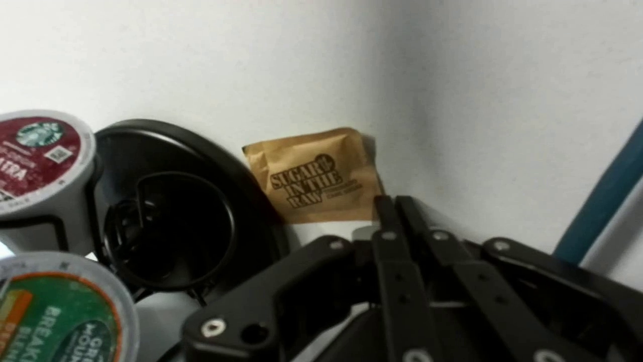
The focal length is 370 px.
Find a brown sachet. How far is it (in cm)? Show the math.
Pixel: (312, 174)
Edge pixels: (262, 190), (377, 170)
Span in the image = √((377 - 262)² + (190 - 170)²) = 117 px
Physical span ≈ 5.9 cm
Depth = focal length × physical span / span in the image = 370 × 5.9 / 117 = 18.7 cm
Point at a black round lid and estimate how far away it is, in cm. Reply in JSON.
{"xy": [182, 212], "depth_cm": 17.2}
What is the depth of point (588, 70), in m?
0.123
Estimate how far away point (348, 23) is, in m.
0.142
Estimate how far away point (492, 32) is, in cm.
12.7
